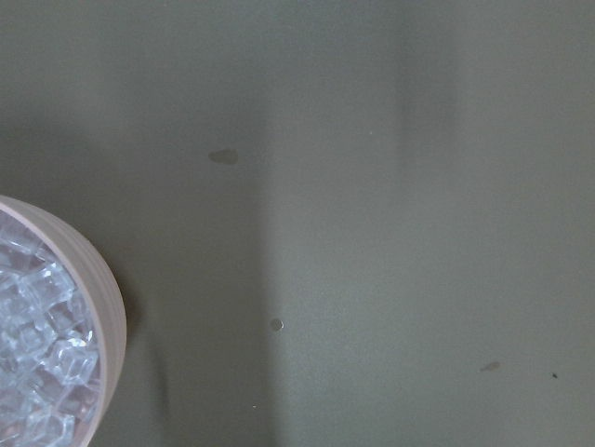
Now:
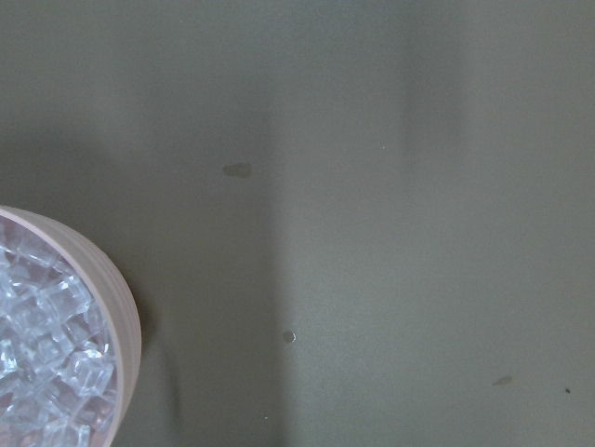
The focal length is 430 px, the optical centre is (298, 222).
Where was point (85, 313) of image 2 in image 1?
[68, 301]
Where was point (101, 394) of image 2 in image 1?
[86, 383]
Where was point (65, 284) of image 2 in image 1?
[47, 272]
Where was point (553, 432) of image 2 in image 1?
[540, 417]
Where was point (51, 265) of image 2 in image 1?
[33, 253]
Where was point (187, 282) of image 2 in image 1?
[173, 270]
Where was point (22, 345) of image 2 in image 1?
[4, 333]
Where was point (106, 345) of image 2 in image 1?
[90, 332]
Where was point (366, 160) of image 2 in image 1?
[354, 146]
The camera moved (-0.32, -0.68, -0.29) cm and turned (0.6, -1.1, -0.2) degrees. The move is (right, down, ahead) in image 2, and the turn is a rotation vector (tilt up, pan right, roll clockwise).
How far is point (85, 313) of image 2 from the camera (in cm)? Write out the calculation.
Match in image 1: (68, 301)
Lens distortion: small
Corrected for the turn = (68, 301) rotated by (-0.6, 1.1, 0.2) degrees = (78, 304)
Disparity in y = 304 - 313 = -9 px, too small to triangulate
Depth by eye ≈ 29.4 cm
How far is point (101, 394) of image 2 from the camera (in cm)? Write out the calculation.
Match in image 1: (86, 383)
Lens distortion: small
Corrected for the turn = (86, 383) rotated by (-0.6, 1.1, 0.2) degrees = (95, 386)
Disparity in y = 386 - 394 = -8 px, too small to triangulate
Depth by eye ≈ 29.6 cm
